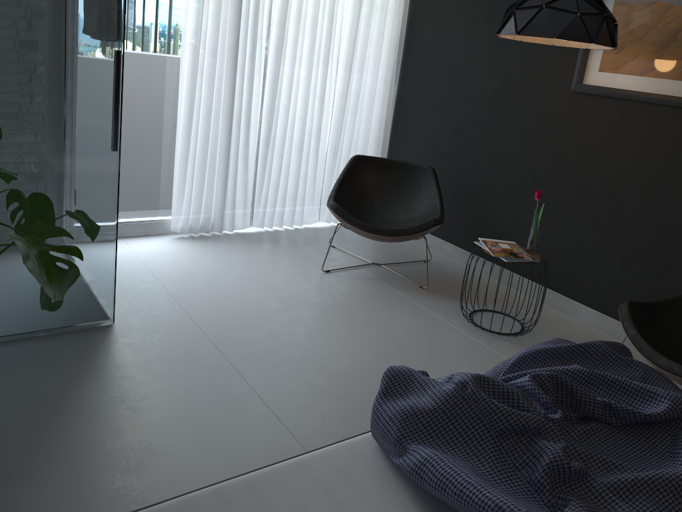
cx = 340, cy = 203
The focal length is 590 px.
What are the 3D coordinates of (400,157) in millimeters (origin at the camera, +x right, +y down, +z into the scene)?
(493, -378, 4863)

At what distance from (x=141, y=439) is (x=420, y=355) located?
54.2 inches

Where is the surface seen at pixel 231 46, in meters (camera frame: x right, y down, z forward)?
(-0.74, -1.06, 3.96)

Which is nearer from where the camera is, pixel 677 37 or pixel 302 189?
pixel 677 37

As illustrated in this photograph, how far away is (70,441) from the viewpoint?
2.00 meters

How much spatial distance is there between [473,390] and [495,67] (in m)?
3.06

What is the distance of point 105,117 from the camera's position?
8.30ft

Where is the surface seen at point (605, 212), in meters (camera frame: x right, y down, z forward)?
(1.54, 0.05, 3.42)

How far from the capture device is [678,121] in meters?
3.07

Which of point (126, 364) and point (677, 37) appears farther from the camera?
point (677, 37)

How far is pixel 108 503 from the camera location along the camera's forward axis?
5.78 feet

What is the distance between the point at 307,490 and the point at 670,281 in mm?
2599

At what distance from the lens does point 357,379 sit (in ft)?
8.57

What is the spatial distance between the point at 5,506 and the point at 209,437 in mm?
645

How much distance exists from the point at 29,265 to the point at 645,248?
3.03 meters

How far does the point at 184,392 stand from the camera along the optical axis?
2351 mm

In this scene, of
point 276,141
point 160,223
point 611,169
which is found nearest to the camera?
point 611,169

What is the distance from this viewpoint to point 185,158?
3.96 m

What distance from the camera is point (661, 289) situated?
125 inches

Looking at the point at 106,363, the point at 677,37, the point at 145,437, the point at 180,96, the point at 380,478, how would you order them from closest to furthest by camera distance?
the point at 380,478 < the point at 145,437 < the point at 106,363 < the point at 677,37 < the point at 180,96

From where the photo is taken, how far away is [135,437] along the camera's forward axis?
2060 mm

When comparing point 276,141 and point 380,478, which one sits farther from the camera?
point 276,141

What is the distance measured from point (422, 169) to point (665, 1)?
69.6 inches
